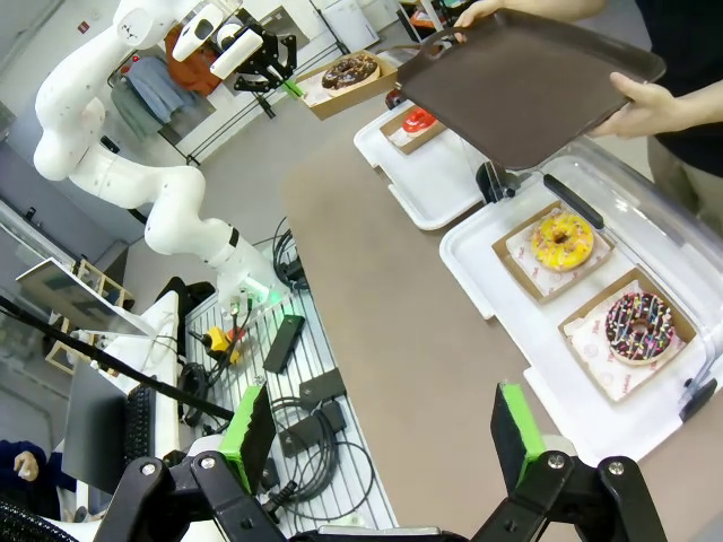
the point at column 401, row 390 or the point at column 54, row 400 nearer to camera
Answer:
The point at column 401, row 390.
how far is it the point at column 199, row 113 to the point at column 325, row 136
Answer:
1.63 m.
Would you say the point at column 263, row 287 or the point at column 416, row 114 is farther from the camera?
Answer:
The point at column 263, row 287.
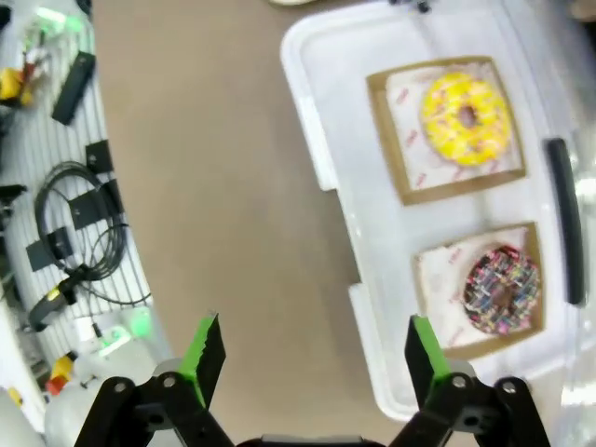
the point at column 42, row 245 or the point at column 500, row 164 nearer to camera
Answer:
The point at column 500, row 164.
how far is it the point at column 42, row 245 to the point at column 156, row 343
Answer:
0.32 m.
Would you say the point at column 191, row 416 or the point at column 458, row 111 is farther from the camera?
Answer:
The point at column 458, row 111.
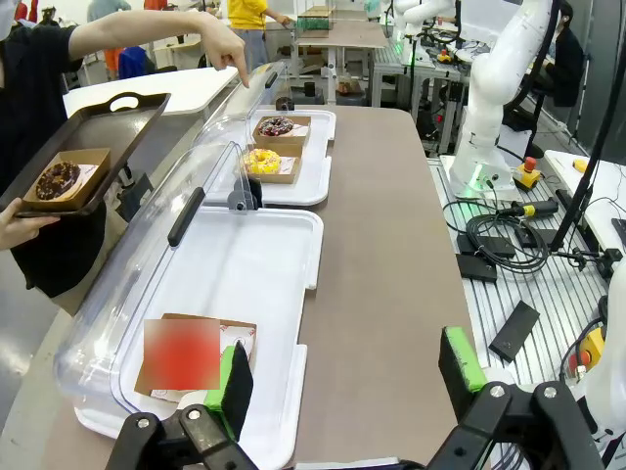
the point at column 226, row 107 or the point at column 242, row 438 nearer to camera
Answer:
The point at column 242, row 438.
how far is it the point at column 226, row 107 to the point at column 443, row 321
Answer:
0.55 m.
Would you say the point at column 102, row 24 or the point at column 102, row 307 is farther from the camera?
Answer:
The point at column 102, row 24.
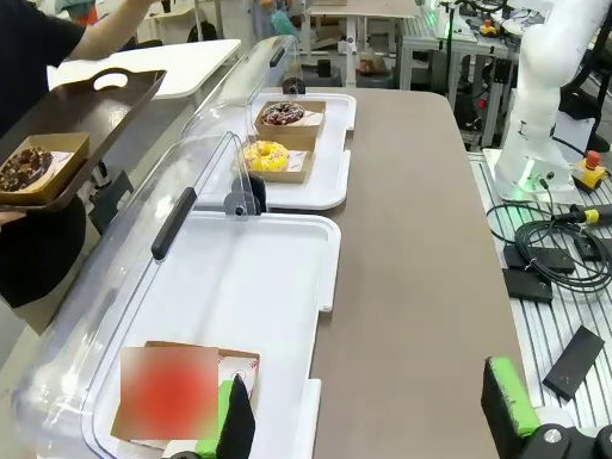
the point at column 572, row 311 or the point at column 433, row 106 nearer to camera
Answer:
The point at column 572, row 311.
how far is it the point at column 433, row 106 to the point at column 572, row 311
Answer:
0.59 m.
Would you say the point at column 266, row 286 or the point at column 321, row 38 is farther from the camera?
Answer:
The point at column 321, row 38.
